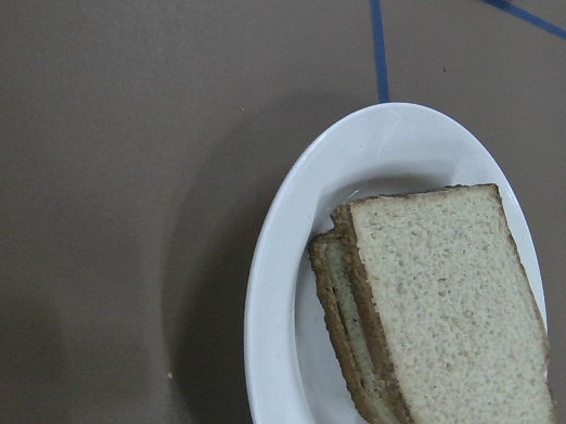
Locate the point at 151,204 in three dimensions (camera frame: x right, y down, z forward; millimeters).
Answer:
(-54, -3, 208)

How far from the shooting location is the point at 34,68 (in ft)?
0.612

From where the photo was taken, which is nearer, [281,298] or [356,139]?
[281,298]

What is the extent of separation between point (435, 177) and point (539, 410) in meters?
0.128

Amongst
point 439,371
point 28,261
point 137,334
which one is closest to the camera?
point 28,261

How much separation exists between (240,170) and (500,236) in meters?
0.139

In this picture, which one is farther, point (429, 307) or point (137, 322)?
point (429, 307)

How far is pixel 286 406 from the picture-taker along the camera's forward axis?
7.89 inches

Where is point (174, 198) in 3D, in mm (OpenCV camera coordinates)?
(-46, -6, 214)

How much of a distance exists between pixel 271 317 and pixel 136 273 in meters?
0.056

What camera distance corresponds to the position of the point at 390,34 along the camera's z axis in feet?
1.049

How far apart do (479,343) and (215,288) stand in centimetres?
12.4

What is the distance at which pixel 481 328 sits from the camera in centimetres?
23.8

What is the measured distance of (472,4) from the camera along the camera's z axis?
0.387m

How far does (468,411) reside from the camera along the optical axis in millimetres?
221

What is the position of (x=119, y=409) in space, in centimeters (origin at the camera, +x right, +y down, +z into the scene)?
(-6.1, 7.4, 19.0)

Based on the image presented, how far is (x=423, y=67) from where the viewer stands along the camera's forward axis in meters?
0.337

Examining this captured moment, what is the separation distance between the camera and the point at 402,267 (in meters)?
0.225

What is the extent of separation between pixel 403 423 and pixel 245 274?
0.092 metres

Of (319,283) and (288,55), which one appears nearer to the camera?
(319,283)

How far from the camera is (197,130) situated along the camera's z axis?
0.739 ft

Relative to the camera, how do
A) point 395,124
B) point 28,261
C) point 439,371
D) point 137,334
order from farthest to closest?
1. point 395,124
2. point 439,371
3. point 137,334
4. point 28,261

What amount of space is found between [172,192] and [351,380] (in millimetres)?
118
